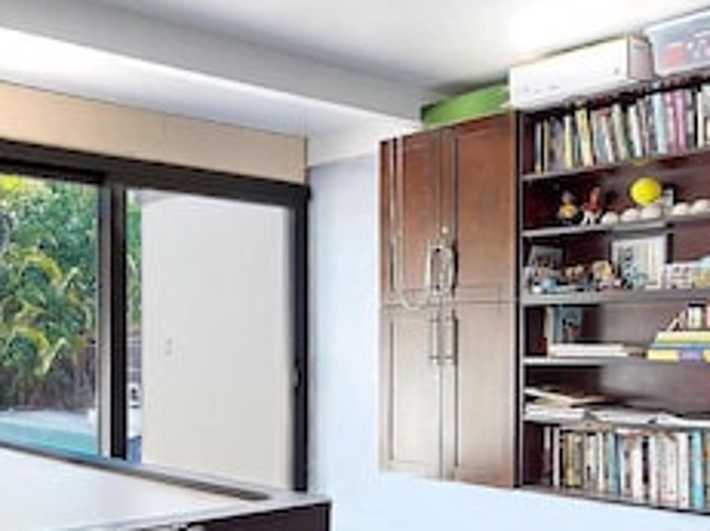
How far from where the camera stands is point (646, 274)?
4152mm

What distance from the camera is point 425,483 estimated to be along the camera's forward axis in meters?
4.74

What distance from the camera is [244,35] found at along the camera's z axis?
3870mm

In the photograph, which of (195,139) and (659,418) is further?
(195,139)

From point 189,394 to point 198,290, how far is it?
2.39 ft

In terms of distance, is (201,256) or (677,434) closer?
(677,434)

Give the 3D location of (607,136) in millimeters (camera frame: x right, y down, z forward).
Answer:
(965, -502, 4150)

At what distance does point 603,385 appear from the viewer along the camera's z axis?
436 cm

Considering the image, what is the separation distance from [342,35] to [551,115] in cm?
99

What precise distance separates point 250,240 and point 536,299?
7.27 feet

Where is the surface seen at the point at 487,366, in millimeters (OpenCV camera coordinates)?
(550, 458, 4325)

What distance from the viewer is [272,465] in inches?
219

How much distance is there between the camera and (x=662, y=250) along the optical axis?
414cm

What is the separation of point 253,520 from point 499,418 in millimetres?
2659

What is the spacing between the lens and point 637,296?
13.0ft

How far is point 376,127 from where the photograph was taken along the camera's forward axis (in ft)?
16.1

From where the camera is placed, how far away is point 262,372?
5.63 metres

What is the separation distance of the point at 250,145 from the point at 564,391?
6.47ft

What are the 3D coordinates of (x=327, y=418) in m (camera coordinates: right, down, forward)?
(-0.17, 0.85, 5.18)

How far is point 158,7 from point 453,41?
1268 millimetres

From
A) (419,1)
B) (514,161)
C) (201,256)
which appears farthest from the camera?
(201,256)

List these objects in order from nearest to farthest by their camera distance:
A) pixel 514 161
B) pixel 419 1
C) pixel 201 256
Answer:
pixel 419 1 → pixel 514 161 → pixel 201 256

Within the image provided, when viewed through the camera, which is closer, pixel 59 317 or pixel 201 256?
pixel 59 317
